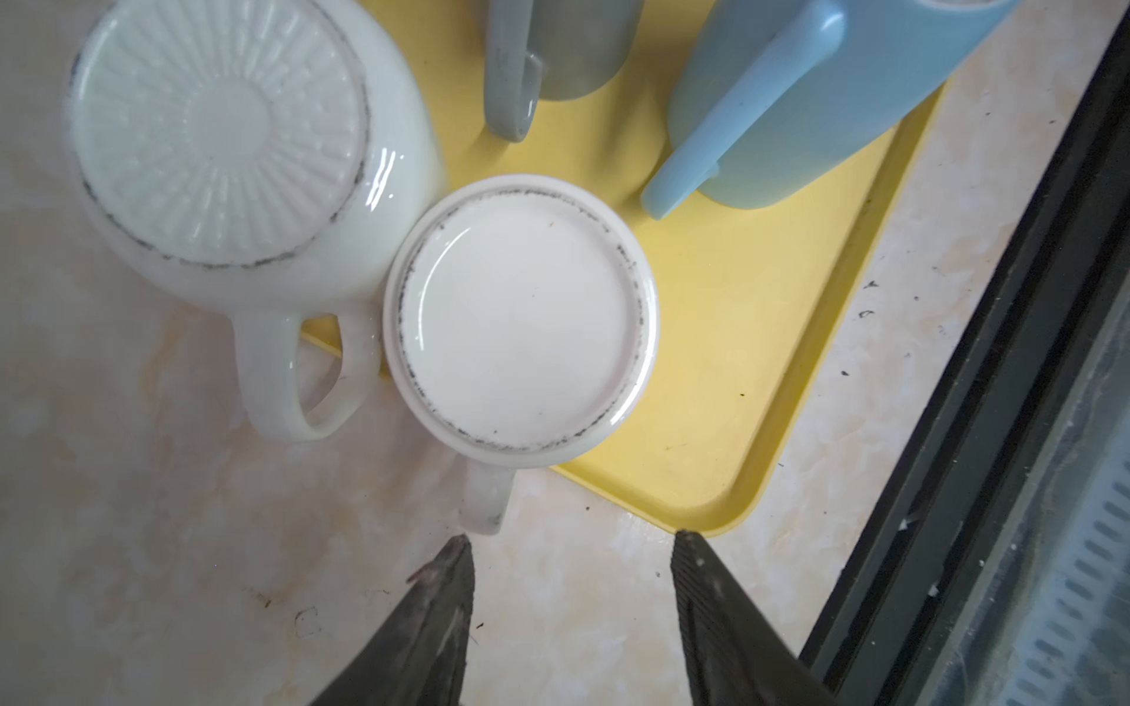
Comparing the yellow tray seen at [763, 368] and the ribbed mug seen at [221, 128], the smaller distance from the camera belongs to the ribbed mug.
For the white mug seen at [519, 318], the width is three inches.
